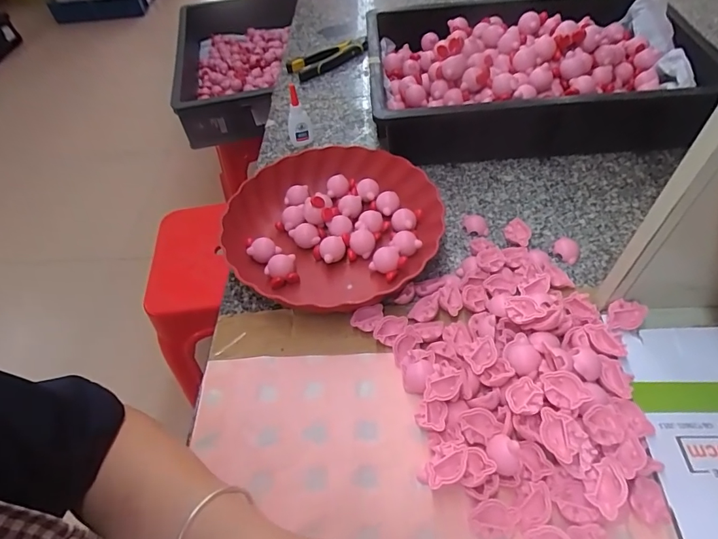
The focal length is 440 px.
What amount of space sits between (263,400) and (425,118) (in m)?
0.358

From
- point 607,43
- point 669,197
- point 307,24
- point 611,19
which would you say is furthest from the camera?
point 307,24

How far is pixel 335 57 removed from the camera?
2.483 ft

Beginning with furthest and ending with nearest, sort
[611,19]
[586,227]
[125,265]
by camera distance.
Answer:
[125,265], [611,19], [586,227]

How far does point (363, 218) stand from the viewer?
50.4 centimetres

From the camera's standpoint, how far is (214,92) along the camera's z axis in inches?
43.26

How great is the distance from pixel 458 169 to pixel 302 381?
0.351 m

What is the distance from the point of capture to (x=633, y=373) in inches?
14.49

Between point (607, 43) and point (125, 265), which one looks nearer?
point (607, 43)

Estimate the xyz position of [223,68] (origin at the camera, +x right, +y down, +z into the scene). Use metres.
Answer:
(-0.366, -0.545, 1.192)

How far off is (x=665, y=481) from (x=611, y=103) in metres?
0.402

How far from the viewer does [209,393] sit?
15.87 inches

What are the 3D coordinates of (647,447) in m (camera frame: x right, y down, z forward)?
(0.221, 0.137, 0.337)

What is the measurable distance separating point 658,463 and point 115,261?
1607 mm

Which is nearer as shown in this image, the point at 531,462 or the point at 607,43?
the point at 531,462

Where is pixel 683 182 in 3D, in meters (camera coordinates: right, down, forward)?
(0.226, -0.060, 0.306)

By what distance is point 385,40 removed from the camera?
0.695 meters

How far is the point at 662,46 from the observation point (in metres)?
0.596

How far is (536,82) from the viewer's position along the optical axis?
0.551 m

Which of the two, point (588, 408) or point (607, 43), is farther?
point (607, 43)

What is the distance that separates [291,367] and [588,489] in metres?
0.259

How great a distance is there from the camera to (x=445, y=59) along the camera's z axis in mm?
590

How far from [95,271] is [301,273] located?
134.6cm
